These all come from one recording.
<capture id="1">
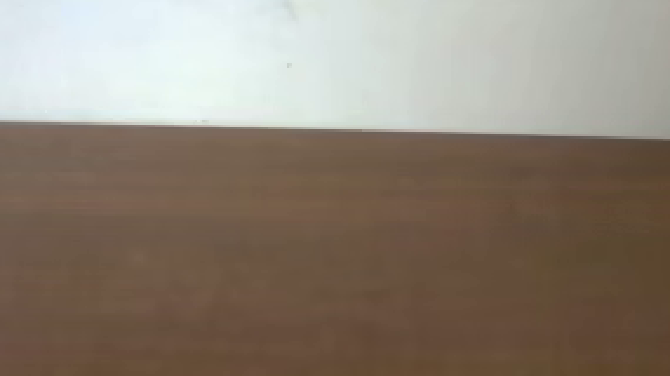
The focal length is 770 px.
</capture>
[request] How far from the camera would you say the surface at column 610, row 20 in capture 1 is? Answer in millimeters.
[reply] Depth: 569 mm.
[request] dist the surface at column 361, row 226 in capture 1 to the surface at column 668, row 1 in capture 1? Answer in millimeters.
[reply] roughly 296 mm
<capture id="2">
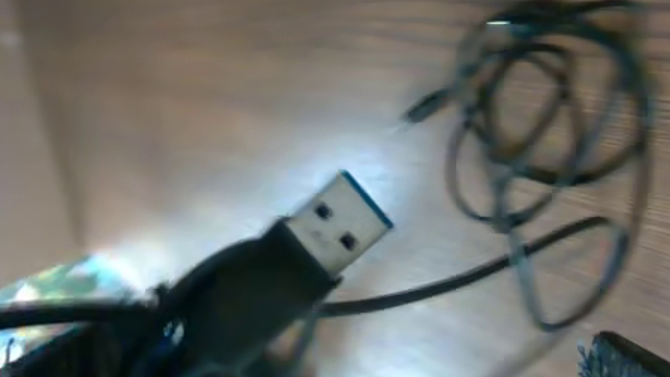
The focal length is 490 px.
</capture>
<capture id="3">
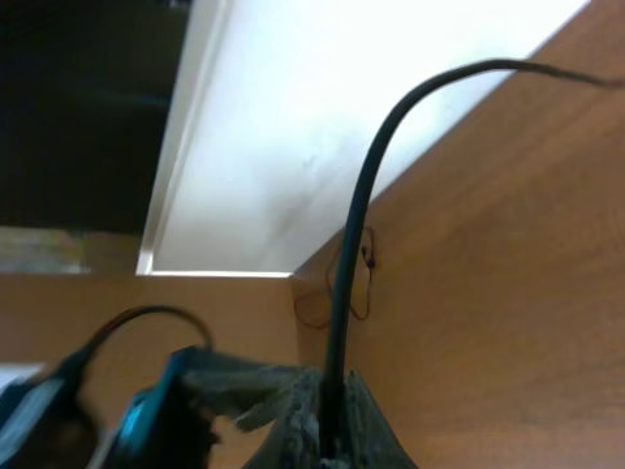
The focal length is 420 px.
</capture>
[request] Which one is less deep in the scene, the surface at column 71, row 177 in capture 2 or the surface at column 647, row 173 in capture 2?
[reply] The surface at column 647, row 173 in capture 2, it seems.
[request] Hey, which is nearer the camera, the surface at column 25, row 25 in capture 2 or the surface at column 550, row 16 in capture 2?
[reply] The surface at column 550, row 16 in capture 2 is closer.
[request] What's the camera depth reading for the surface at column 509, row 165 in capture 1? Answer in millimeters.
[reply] It's 567 mm away.
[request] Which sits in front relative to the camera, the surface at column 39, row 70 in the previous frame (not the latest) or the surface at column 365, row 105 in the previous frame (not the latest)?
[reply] That would be the surface at column 365, row 105 in the previous frame (not the latest).
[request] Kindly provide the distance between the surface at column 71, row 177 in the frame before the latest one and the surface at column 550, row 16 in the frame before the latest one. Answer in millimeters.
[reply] About 858 mm apart.
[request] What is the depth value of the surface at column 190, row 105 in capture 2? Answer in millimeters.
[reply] 468 mm.
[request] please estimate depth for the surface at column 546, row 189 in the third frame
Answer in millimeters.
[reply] It's 483 mm away.
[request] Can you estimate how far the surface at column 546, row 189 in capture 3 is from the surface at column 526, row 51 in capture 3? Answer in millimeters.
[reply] Roughly 181 mm.
